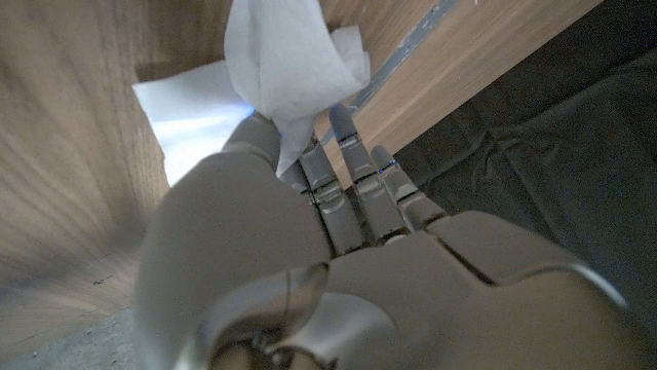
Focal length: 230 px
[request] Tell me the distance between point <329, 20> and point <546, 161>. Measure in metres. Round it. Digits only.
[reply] 0.36
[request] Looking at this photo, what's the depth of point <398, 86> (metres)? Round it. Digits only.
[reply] 0.20
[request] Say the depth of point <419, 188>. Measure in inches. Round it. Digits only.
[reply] 18
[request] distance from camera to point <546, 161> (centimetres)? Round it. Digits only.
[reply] 31
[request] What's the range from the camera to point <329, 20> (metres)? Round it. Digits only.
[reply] 0.11
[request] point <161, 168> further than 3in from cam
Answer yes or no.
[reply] Yes
